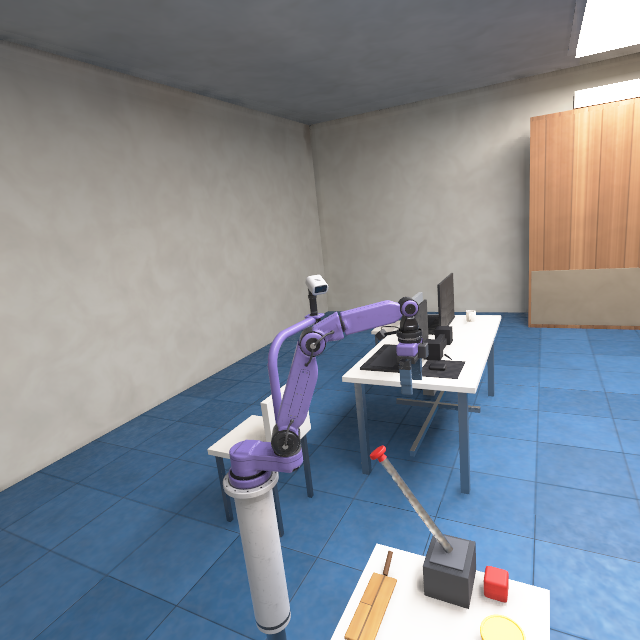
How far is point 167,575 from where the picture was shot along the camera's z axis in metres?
2.221

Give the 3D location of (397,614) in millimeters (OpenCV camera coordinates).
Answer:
(208, 791, 1152)

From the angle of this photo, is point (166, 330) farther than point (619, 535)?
Yes

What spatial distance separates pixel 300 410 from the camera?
1.171 m

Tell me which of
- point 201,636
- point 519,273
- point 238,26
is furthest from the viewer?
point 519,273

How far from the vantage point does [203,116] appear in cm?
496.4

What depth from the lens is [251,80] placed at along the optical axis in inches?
181.60

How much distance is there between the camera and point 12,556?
2.480m

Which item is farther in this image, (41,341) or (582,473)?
(41,341)

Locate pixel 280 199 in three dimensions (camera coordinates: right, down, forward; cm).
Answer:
(-59.2, -180.7, 643.4)

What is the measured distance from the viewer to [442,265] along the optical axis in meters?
6.777

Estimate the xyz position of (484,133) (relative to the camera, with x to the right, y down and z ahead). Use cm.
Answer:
(231.8, -262.8, 604.6)

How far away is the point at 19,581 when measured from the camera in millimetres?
2288

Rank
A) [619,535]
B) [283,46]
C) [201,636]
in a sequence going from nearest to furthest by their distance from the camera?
[201,636], [619,535], [283,46]

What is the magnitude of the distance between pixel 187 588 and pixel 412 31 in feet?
14.630

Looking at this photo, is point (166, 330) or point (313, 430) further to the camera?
point (166, 330)

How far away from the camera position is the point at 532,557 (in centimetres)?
208.9

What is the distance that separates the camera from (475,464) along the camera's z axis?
9.416 ft

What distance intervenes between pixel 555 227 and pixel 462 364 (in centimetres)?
353.1

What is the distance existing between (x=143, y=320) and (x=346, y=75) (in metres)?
3.458

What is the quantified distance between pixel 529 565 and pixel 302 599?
109.0cm

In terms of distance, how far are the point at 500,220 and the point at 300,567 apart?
5.586 metres

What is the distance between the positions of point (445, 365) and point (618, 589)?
1.290 meters
